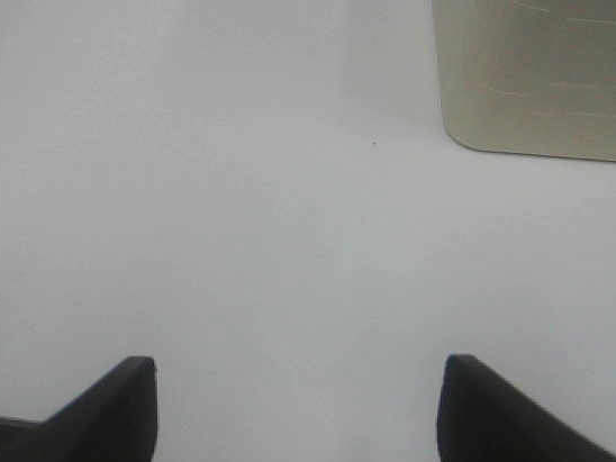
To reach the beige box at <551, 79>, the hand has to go right.
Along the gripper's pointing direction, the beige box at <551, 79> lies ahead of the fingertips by 12.1 inches.
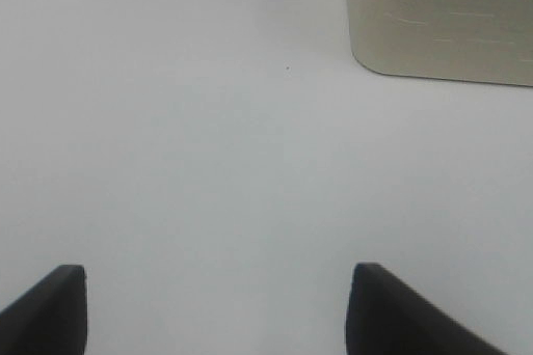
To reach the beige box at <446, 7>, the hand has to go right.
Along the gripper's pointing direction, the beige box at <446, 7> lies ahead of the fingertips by 12.1 inches.
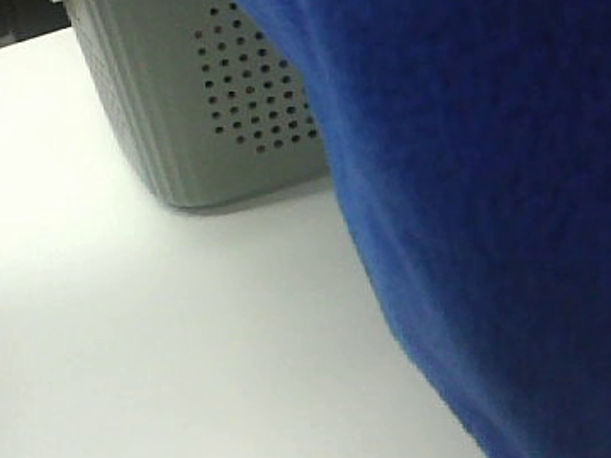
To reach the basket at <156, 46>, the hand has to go left.
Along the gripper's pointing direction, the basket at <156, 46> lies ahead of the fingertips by 10.2 inches.
